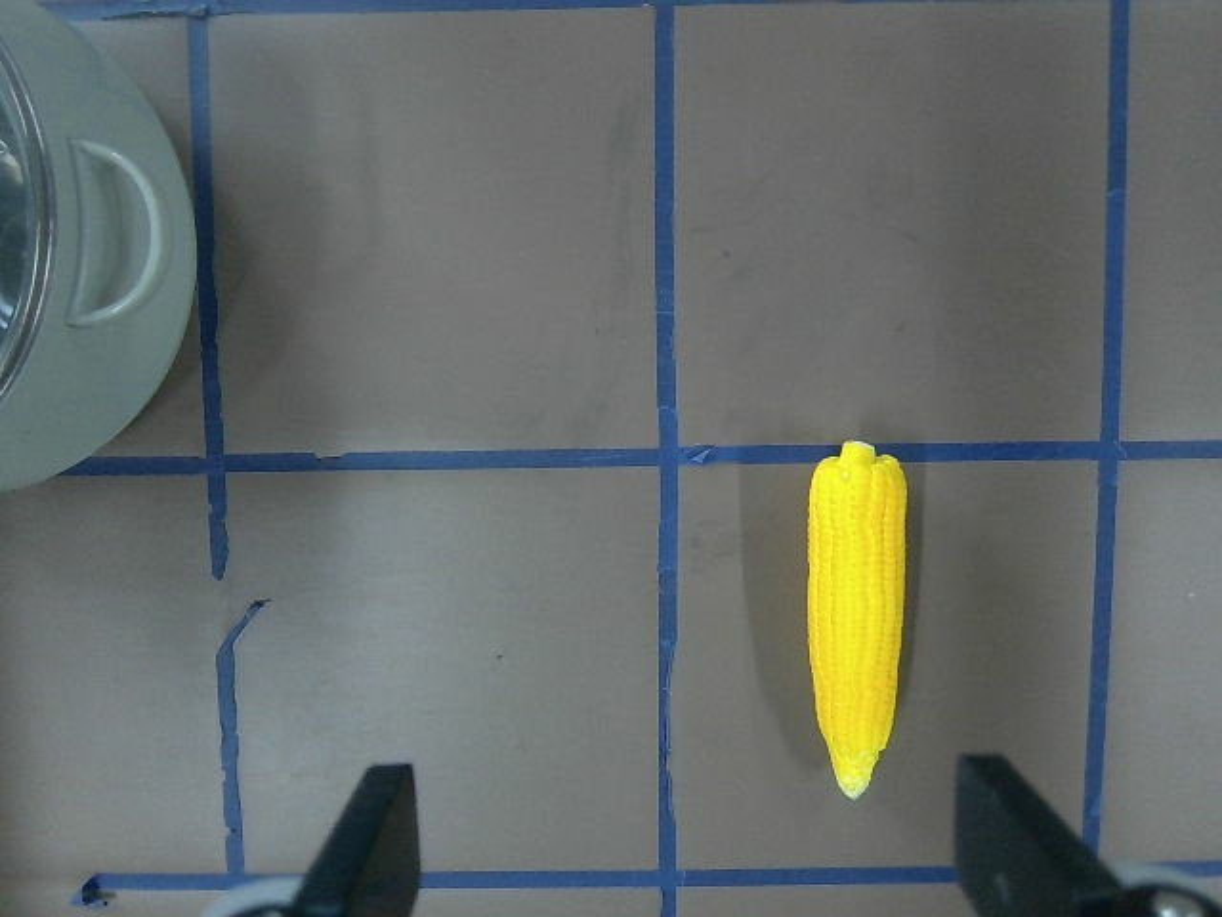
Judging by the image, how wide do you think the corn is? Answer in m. 0.045m.
